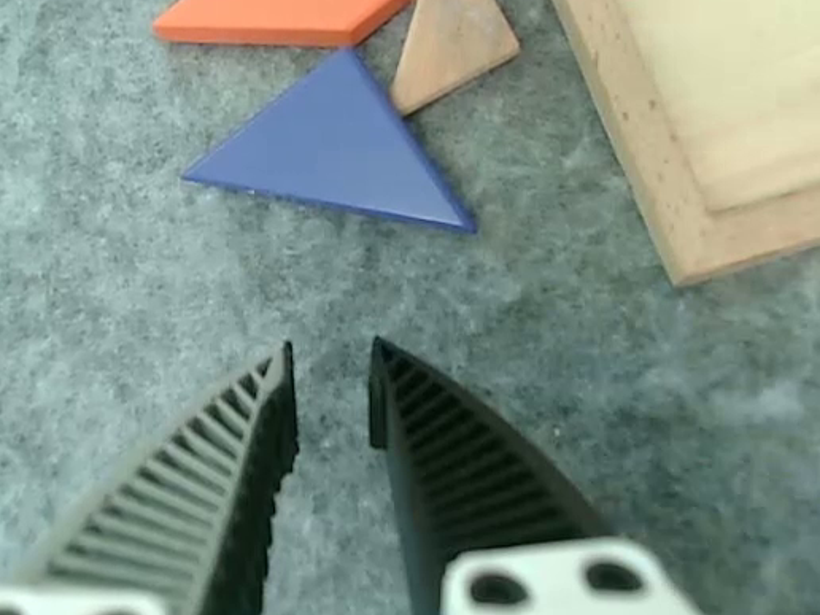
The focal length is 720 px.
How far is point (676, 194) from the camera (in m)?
0.144
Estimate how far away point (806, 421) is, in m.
0.138
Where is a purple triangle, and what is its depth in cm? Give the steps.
Position in the image: (329, 151)
Edges: (328, 207), (355, 52)
Span in pixels = √((355 - 328)² + (207 - 52)²) = 157 px
True span ≈ 3.4 cm
Depth = focal length × true span / span in pixels = 720 × 3.4 / 157 = 15.6 cm
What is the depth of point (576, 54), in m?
0.162
